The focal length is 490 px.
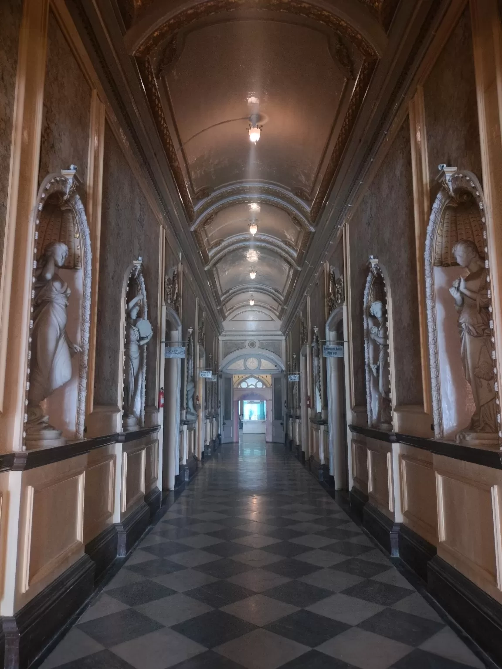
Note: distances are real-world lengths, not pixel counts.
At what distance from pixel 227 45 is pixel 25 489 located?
5.00 m

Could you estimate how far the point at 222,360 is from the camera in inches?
836

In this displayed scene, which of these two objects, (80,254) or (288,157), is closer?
(80,254)

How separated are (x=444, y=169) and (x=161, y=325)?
4.85 metres

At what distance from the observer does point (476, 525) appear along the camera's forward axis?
321 centimetres

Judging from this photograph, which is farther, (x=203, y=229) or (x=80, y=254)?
(x=203, y=229)

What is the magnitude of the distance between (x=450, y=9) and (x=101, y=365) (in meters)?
4.20

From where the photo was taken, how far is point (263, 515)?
667 cm

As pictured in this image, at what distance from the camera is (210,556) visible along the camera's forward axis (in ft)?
15.8

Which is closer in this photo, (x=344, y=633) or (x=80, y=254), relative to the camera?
(x=344, y=633)

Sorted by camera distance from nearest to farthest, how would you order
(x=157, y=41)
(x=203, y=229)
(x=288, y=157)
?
(x=157, y=41) < (x=288, y=157) < (x=203, y=229)

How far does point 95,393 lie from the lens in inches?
181

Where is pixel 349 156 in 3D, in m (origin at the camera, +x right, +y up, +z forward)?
(1.31, 2.36, 6.50)

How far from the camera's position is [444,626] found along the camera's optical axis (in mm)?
3223

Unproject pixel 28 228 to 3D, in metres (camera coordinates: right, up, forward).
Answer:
(-1.39, 0.67, 3.06)

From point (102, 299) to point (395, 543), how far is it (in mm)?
3758

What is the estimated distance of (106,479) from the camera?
478cm

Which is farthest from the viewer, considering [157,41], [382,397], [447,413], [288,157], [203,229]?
[203,229]

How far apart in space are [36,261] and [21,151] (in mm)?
713

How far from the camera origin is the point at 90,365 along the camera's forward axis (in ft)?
14.3

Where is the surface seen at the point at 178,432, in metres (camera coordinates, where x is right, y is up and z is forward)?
(-1.36, -1.82, 9.11)

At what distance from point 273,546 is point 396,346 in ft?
8.13

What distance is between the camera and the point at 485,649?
9.43 feet
